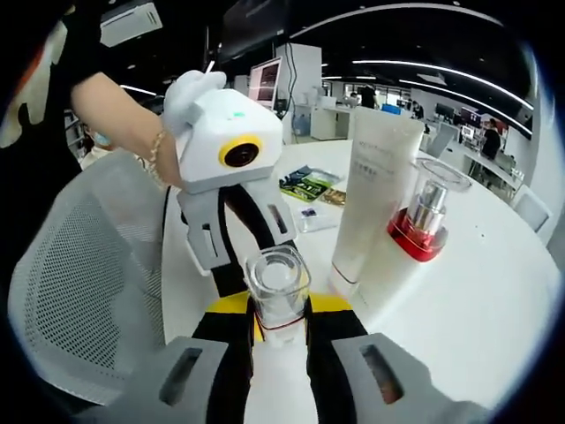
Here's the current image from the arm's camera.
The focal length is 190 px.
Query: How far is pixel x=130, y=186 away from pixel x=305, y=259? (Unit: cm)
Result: 35.4 cm
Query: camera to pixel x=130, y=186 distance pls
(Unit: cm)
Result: 28.1 cm
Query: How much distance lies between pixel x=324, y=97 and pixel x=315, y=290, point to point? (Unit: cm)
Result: 393.8 cm
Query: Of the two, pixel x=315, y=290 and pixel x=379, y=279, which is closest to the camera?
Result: pixel x=379, y=279
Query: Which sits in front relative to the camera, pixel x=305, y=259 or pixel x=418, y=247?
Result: pixel x=418, y=247
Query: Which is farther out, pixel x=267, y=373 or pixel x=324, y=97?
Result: pixel x=324, y=97
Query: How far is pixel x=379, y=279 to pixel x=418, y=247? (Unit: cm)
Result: 4.0 cm
